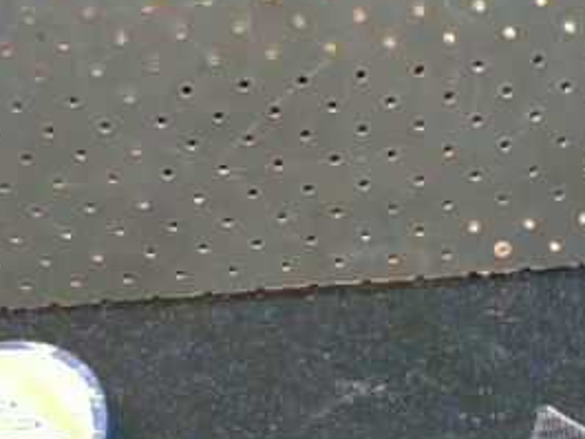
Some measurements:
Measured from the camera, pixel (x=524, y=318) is 0.338 meters away.
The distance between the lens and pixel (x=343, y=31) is 0.310 meters.
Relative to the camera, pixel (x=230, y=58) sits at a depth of 0.311 meters.
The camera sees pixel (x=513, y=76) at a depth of 0.324 meters.
